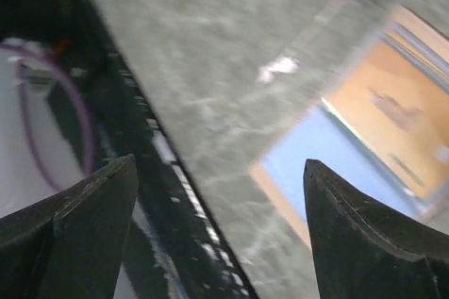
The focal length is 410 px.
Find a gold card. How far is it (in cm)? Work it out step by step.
Pixel: (419, 129)
Opposite edges: (373, 153), (441, 85)
Size in pixels = √((441 - 373)² + (153 - 85)²) = 96 px
True size ≈ 5.5 cm
Distance from the camera = focal length · true size / size in pixels = 410 · 5.5 / 96 = 23.5 cm
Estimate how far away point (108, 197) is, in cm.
11.7
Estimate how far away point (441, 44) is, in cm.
24.2
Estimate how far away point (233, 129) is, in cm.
33.4
